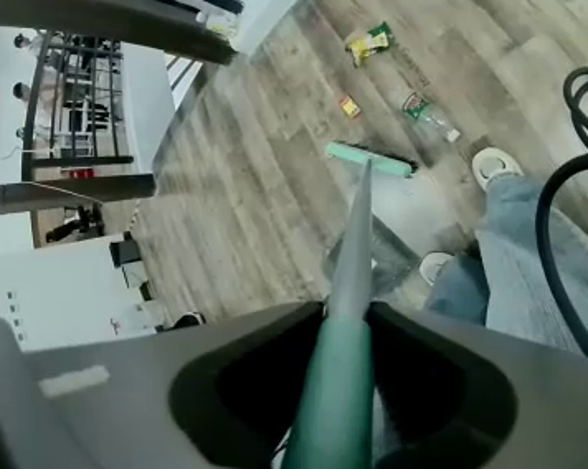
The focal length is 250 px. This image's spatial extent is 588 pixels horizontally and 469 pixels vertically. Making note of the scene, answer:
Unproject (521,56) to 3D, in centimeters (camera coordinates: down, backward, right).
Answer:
(-45.5, -38.1, 58.9)

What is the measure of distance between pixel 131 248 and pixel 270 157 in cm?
261.9

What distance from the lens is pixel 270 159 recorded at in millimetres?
1087

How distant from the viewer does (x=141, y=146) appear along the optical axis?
213.5 centimetres

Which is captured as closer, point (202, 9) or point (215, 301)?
point (202, 9)

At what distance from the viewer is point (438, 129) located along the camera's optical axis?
601mm

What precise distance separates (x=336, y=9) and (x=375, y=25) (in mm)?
204

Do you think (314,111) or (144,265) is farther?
(144,265)

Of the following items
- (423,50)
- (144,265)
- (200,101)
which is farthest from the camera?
(144,265)

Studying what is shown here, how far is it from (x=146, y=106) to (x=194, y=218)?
1.58 metres

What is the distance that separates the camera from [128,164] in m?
2.22

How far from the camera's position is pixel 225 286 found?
1.61m

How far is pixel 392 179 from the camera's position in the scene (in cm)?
74.0

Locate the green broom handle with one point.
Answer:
[327, 416]

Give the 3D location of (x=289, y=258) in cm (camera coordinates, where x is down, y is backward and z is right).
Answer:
(10.8, -114.9, -2.0)

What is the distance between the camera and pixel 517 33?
14.21 inches

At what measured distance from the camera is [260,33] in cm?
93.0

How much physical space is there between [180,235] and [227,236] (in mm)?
665
